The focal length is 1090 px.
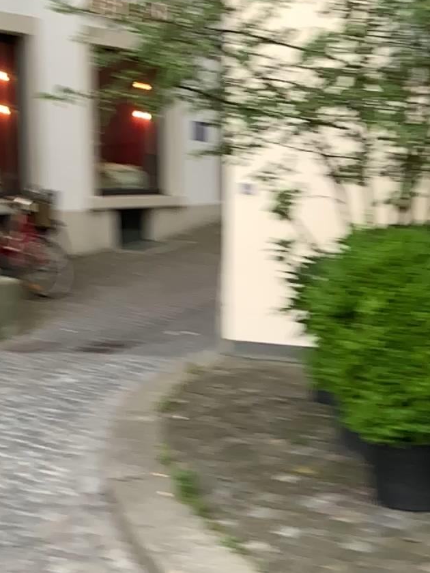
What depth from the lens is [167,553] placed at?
3.94 metres

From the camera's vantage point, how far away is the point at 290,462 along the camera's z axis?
16.0ft

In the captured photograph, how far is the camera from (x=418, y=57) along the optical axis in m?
3.81

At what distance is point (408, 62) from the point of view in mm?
3817

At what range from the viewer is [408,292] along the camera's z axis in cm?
405

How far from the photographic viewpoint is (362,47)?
3821 mm

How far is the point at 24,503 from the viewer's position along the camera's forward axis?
187 inches
